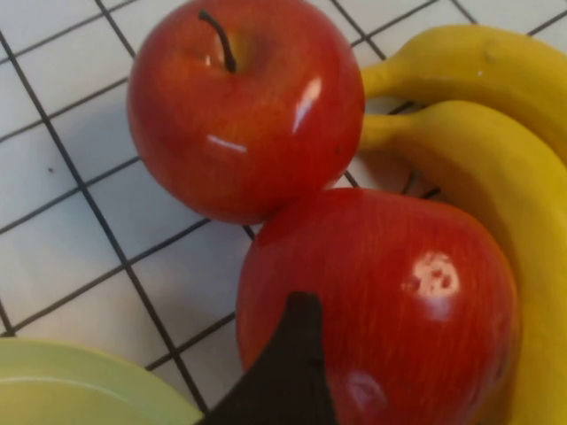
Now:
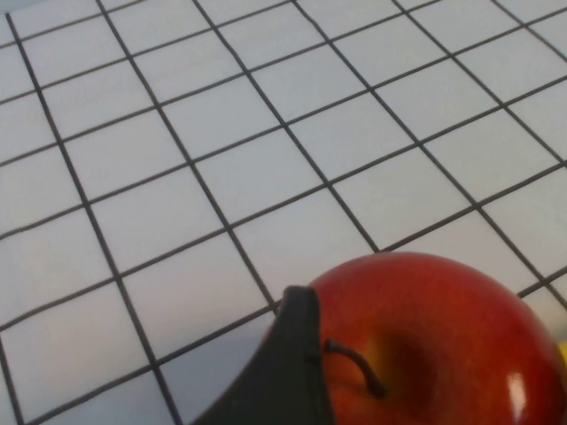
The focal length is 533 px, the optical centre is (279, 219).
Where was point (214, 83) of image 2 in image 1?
out of view
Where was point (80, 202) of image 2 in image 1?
out of view
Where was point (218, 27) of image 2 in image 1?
out of view
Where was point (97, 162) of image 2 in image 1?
out of view
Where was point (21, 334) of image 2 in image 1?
out of view
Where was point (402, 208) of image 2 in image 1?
out of view
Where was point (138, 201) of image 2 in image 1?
out of view
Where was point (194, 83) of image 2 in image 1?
out of view
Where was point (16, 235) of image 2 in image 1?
out of view
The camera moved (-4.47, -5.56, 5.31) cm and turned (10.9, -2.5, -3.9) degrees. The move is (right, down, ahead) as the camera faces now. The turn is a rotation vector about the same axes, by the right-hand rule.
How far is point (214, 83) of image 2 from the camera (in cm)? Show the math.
Match in image 1: out of view, so can't triangulate
Depth by eye ≈ 26.3 cm
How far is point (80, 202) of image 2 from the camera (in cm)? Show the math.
Match in image 1: out of view, so can't triangulate
Depth by eye ≈ 22.8 cm
